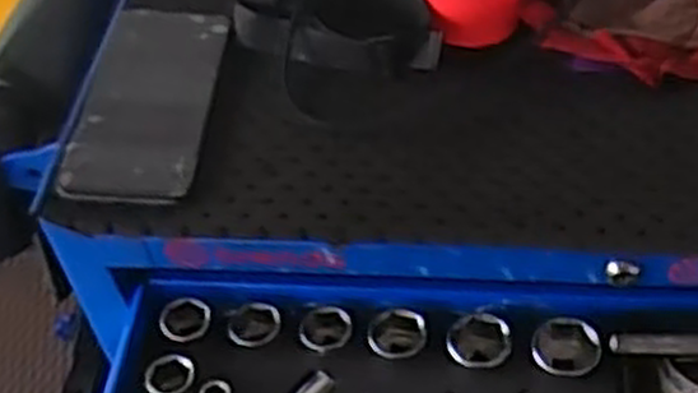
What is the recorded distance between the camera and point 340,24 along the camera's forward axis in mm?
668

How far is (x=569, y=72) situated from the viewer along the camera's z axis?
63.6 centimetres

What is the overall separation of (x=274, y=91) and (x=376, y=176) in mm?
104

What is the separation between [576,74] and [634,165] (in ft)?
0.256

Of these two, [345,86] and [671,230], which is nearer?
[671,230]

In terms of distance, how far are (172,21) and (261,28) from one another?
0.205 ft

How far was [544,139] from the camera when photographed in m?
0.608

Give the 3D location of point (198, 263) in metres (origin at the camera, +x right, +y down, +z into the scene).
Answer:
(-0.090, 0.041, 0.613)

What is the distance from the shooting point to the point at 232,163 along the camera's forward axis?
2.008 feet

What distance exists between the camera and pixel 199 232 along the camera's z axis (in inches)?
23.23

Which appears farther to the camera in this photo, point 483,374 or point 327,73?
point 327,73

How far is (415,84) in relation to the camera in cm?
63.4

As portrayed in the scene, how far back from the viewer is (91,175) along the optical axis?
60.1 cm

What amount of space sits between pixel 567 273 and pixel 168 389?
0.821ft

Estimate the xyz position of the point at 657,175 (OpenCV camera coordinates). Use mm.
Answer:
(186, -13, 585)

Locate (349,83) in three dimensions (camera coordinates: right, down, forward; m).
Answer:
(0.001, -0.071, 0.642)

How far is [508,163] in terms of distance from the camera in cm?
59.7

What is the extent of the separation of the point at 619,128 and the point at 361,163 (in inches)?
6.42

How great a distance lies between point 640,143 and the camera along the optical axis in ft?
1.970

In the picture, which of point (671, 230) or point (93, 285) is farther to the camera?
point (93, 285)

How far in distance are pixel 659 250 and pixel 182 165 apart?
0.284 metres
